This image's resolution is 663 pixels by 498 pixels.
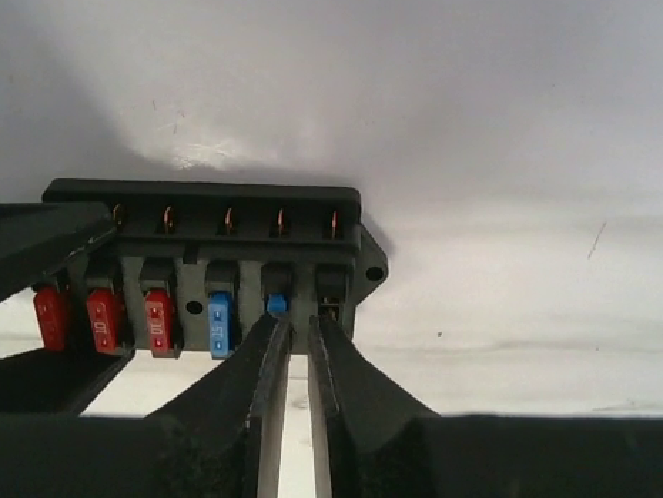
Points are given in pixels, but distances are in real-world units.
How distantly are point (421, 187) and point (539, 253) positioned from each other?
4.7 cm

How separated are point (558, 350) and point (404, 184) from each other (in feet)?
0.298

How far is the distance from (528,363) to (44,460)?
203mm

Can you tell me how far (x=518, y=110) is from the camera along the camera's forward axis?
0.157m

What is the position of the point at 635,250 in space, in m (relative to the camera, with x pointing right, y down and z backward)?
(0.098, 0.001, -0.183)

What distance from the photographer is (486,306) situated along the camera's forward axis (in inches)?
7.68

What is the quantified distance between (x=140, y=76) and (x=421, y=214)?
91 millimetres

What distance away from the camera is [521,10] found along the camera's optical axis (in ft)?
0.470

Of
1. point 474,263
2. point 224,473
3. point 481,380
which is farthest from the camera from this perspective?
point 481,380

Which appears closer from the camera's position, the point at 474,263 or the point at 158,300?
the point at 158,300

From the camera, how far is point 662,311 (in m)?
0.197

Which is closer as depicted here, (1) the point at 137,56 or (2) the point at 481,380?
(1) the point at 137,56

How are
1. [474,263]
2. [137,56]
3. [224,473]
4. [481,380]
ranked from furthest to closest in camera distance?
[481,380]
[474,263]
[137,56]
[224,473]

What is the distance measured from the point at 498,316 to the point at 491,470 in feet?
0.567

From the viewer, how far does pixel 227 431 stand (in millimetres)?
69

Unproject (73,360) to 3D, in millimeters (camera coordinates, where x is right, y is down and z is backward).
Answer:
(-76, 33, -161)

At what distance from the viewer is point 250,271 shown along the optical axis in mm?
155

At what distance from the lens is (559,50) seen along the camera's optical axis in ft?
0.488

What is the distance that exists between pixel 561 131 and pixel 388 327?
8.5 centimetres

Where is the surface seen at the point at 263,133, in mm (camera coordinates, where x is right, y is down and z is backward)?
(-20, -33, -160)

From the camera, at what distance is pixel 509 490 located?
3.1 cm

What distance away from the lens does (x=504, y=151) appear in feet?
0.539

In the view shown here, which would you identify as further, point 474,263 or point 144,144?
point 474,263
